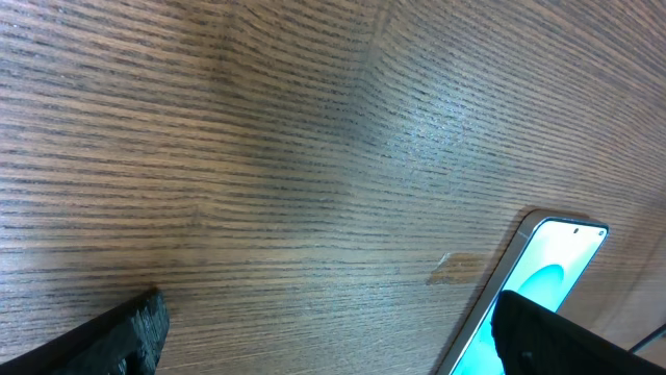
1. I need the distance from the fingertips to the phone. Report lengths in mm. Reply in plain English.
The fingertips are 133 mm from the phone.
